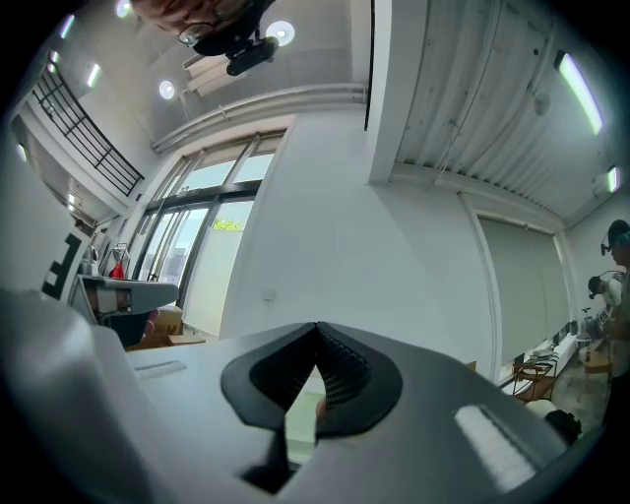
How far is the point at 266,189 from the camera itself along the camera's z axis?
1480 millimetres

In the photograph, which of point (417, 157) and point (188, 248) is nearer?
point (417, 157)

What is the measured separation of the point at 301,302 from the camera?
101.4 cm

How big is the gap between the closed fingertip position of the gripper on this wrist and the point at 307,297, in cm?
96.2

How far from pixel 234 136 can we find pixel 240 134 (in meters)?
0.173

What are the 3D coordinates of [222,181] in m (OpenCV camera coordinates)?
(-1.553, -1.137, 2.104)

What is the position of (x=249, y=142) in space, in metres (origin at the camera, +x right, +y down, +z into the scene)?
(-1.402, -2.257, 2.557)

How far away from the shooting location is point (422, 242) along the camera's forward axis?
3.545 ft

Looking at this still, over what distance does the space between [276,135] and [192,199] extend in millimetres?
2159

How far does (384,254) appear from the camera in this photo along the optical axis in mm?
1080

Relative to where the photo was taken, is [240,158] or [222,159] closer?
[240,158]

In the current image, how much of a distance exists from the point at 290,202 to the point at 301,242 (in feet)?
1.482

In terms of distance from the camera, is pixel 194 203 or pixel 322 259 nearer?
pixel 322 259

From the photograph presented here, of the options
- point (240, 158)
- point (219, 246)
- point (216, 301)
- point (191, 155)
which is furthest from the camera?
point (191, 155)

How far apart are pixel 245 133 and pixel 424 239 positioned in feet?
12.927

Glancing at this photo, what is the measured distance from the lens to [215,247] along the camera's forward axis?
5.503 ft

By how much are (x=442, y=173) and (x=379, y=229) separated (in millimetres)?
1070

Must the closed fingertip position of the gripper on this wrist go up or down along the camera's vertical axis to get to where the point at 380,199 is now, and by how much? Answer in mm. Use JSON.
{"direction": "up", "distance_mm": 524}

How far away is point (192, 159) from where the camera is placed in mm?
2902

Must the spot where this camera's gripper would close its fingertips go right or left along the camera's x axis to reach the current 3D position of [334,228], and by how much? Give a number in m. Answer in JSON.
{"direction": "right", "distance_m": 0.151}

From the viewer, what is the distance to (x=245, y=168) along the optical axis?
90.75 inches

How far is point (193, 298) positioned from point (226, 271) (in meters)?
0.594

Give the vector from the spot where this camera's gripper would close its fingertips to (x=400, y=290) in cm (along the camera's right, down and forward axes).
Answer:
(60.3, 23.9, 85.7)

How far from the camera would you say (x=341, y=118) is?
2.026 meters

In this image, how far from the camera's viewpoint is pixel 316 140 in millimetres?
1777

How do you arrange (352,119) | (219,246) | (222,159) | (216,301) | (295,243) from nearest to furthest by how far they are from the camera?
1. (295,243)
2. (216,301)
3. (219,246)
4. (352,119)
5. (222,159)

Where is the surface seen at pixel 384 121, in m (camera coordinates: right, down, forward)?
(0.477, -0.907, 0.801)
